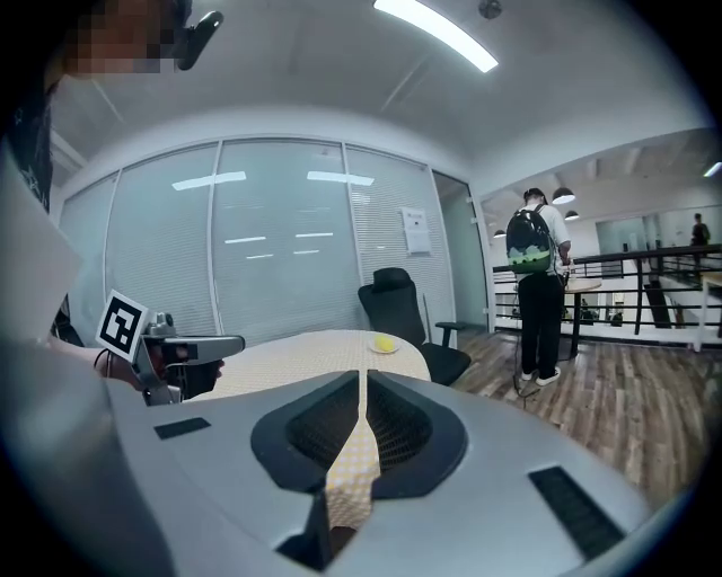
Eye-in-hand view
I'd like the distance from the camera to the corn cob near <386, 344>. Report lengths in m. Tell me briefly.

Roughly 0.66 m from the viewpoint.

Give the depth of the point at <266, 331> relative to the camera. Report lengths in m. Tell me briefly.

Its depth is about 1.09 m.

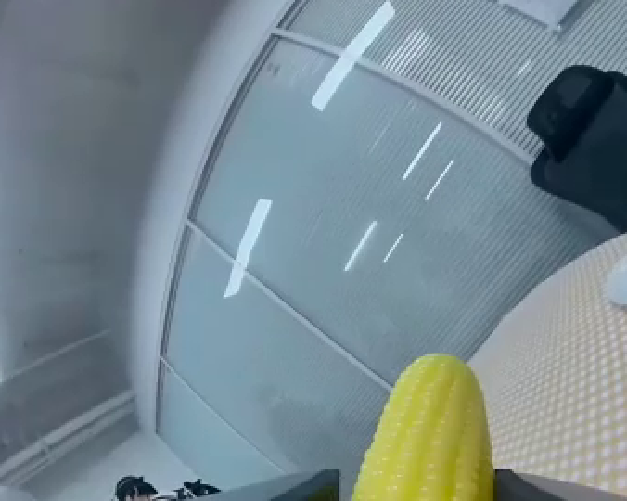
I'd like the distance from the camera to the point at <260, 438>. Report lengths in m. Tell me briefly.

Roughly 1.60 m from the viewpoint.

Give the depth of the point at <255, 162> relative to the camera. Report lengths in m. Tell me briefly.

Its depth is about 1.48 m.

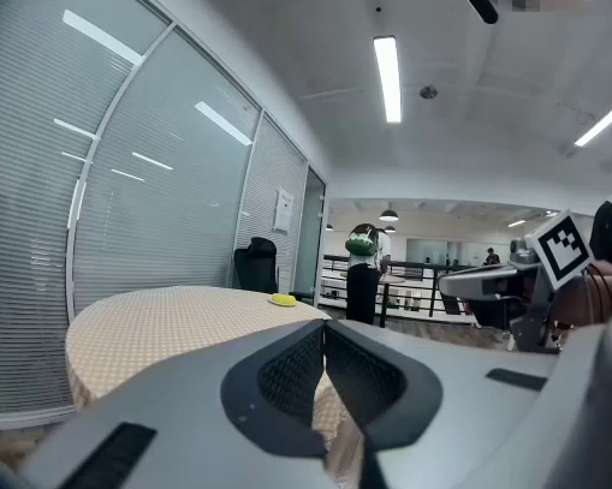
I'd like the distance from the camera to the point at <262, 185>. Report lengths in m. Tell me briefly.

Roughly 1.73 m from the viewpoint.

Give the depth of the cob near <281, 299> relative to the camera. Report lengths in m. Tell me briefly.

Its depth is about 0.97 m.

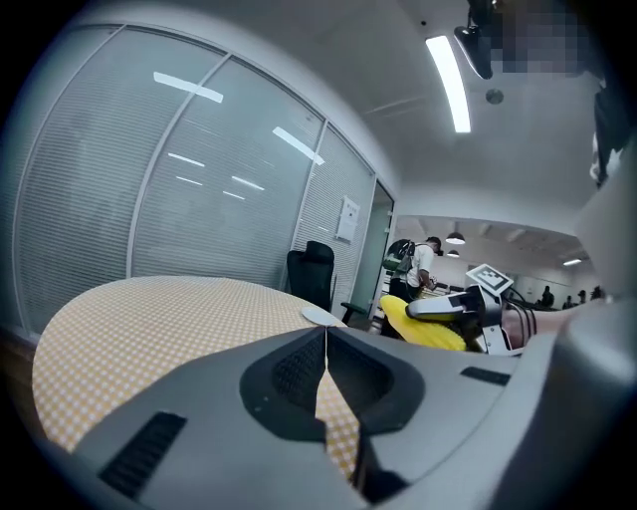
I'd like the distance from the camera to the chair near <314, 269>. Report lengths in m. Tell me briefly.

Roughly 1.28 m from the viewpoint.

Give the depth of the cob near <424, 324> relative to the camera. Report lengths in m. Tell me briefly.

Its depth is about 0.17 m.

